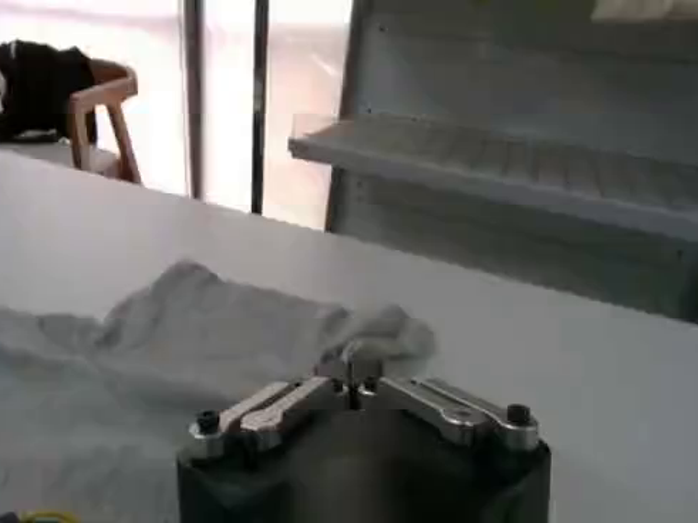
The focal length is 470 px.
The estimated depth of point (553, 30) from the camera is 104 cm.
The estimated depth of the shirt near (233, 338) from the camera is 25 cm.
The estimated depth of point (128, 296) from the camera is 28 cm.
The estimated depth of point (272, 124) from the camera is 161 cm.
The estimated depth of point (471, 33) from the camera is 110 cm.
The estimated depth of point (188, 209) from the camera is 41 cm.
